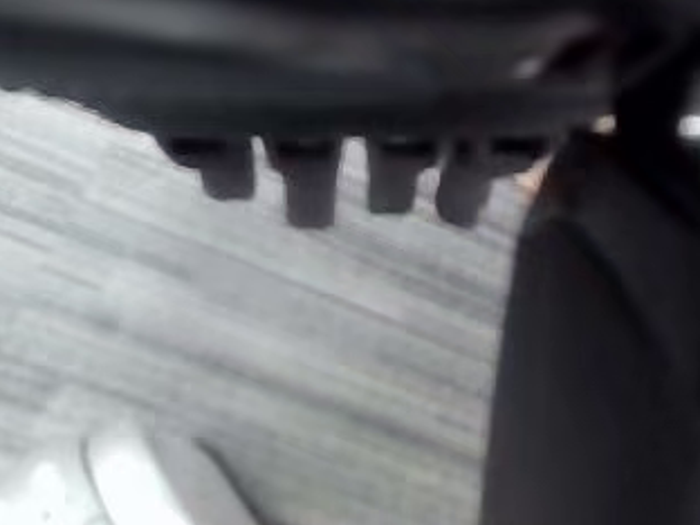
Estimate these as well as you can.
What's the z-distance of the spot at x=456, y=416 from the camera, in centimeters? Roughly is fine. ~58 cm
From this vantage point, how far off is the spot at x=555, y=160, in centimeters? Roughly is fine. ~6 cm
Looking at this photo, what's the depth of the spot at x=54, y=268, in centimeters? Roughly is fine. ~50 cm
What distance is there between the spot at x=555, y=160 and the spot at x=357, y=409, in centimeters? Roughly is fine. ~51 cm
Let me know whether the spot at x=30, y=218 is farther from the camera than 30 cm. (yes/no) Yes
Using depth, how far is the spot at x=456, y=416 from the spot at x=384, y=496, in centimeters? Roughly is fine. ~9 cm
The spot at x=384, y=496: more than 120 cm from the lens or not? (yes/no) No
